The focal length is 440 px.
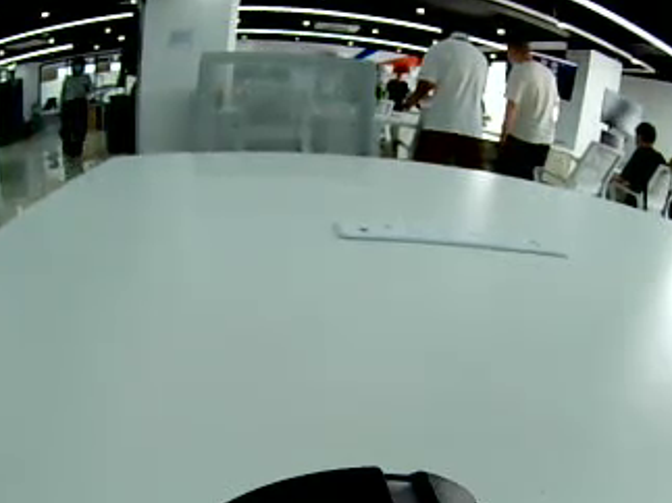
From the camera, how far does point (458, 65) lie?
261.2 cm

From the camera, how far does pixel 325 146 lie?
1119mm

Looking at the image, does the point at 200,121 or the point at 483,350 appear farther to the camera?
the point at 200,121

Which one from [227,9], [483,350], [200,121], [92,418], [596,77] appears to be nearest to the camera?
[92,418]

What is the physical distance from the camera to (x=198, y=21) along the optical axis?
157.18 inches

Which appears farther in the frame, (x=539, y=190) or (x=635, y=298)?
(x=539, y=190)

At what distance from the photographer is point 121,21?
5.082 m

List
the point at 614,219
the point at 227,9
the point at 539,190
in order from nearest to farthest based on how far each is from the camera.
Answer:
1. the point at 614,219
2. the point at 539,190
3. the point at 227,9

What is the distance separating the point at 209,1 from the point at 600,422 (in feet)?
15.973

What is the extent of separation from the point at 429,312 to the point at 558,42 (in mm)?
6977

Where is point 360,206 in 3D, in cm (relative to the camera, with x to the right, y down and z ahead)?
(3.2, -5.9, 57.9)

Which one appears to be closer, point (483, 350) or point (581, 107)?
point (483, 350)

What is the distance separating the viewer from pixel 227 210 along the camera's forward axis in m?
0.516

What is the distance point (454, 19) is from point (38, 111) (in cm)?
592.1

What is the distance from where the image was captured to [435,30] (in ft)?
18.651

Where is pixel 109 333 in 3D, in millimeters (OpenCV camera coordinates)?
(-151, 47, 262)

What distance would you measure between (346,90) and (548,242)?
741mm

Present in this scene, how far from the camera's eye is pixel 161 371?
23.2 centimetres

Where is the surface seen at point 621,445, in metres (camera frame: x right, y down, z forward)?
(0.164, 0.105, 0.197)

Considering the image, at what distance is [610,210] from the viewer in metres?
0.894

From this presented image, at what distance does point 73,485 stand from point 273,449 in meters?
0.097

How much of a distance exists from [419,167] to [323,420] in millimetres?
793

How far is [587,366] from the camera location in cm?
27.2
